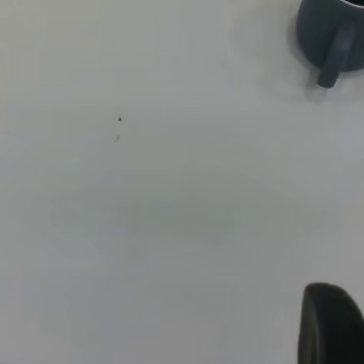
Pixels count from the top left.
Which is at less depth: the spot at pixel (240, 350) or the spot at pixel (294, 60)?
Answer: The spot at pixel (240, 350).
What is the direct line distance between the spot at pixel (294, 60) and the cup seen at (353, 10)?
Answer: 0.084 m.
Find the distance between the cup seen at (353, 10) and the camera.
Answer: 0.508 m.
